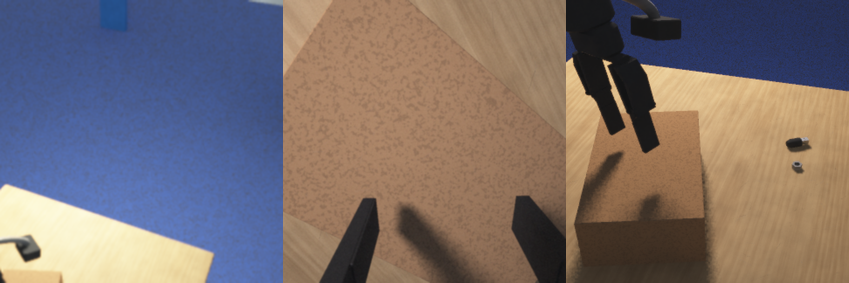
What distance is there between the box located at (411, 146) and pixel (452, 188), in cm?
4.0 centimeters.

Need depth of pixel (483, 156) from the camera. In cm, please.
14.5 centimeters.

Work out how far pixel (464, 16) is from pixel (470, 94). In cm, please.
9.7 centimeters.

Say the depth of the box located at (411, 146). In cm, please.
13.5 centimeters.

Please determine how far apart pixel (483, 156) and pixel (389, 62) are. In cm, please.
8.3 centimeters.

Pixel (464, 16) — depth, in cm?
19.1 centimeters.

